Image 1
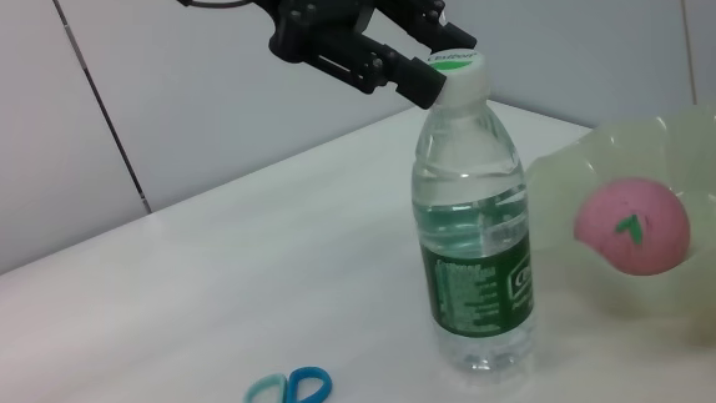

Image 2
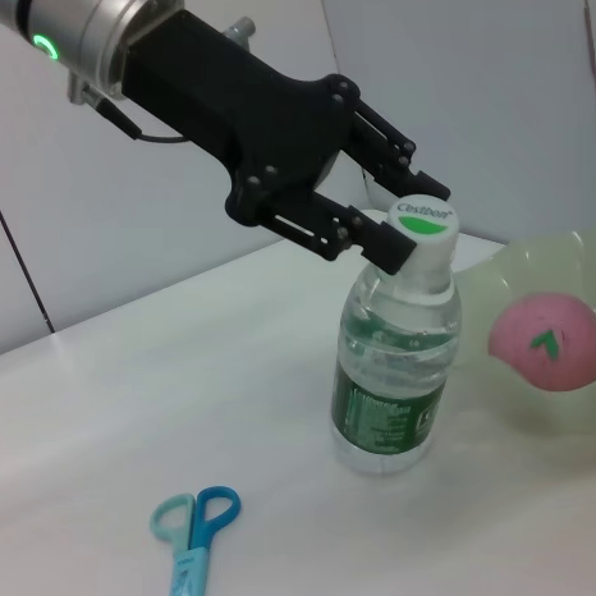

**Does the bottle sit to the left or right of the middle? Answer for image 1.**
right

